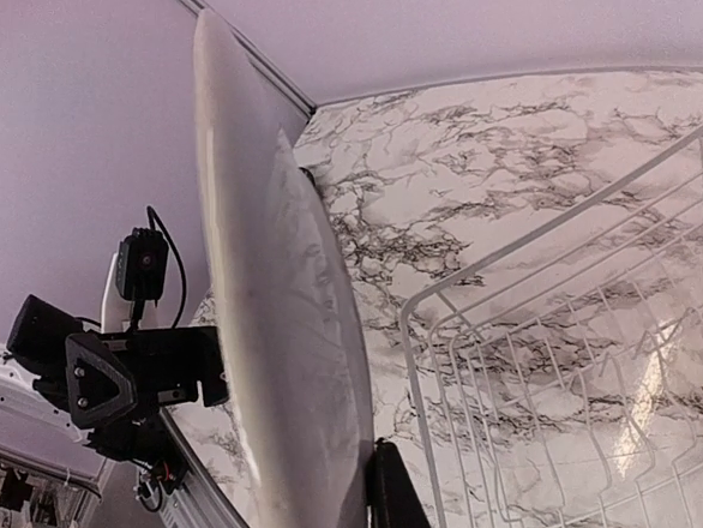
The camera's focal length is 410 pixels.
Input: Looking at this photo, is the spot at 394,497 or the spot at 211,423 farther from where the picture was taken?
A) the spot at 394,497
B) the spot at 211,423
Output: B)
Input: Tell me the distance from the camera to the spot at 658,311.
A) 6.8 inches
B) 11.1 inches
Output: B)
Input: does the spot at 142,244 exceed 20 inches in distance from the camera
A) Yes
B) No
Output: B)
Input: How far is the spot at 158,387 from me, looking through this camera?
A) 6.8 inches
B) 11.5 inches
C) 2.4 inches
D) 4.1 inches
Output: B)
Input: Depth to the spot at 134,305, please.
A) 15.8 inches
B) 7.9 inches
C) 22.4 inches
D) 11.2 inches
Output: D)
